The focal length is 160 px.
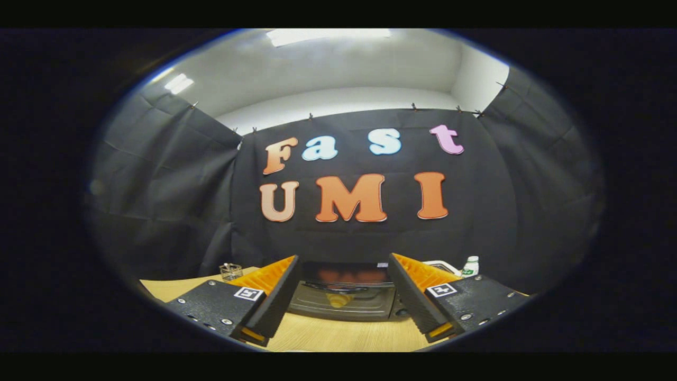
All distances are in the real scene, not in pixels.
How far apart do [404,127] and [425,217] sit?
21.48 inches

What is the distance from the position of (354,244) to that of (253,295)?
0.76m

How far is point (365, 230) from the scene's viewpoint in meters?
0.79

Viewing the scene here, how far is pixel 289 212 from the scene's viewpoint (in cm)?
93.8

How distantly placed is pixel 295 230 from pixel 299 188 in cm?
25.2

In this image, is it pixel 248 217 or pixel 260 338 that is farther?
pixel 248 217

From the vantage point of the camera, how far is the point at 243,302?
6.6 cm

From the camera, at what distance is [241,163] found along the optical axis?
1023 millimetres

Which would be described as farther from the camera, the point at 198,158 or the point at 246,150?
the point at 246,150

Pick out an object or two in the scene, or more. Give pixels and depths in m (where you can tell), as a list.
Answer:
- bright light panel (328, 36)
- small clear container (230, 271)
- small plastic bottle (470, 266)
- toaster oven (344, 296): 0.337 m
- light wooden desk (338, 336): 0.276 m
- pale ceiling (338, 69)

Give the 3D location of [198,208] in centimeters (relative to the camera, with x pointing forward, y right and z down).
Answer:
(76.7, -79.2, -5.2)

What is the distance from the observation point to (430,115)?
2.036 ft

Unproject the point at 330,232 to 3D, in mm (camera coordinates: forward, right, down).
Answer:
(849, 52, 84)

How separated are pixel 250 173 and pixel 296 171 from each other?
1.203 feet

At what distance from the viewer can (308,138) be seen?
3.054 ft

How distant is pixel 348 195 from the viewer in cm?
82.2

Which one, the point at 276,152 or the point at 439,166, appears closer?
the point at 439,166

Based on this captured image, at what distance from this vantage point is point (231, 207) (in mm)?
1008
